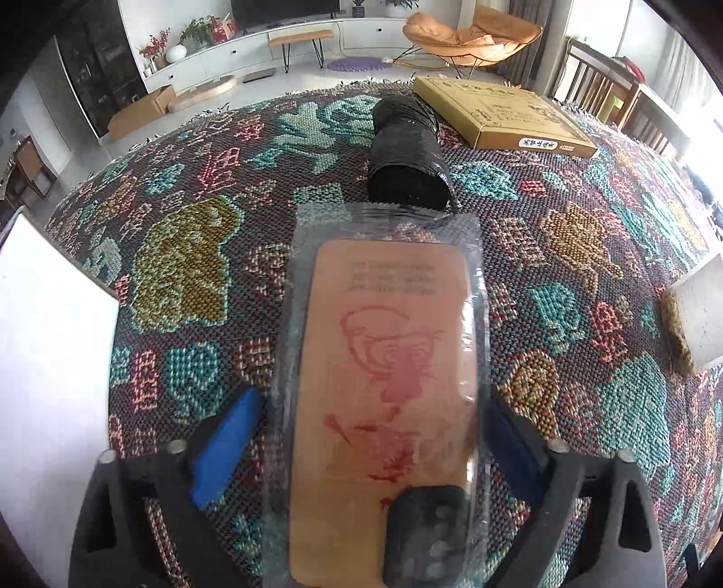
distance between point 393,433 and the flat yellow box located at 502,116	266 millimeters
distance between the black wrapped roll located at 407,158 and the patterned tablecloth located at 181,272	144 millimeters
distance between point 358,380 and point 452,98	254 millimeters
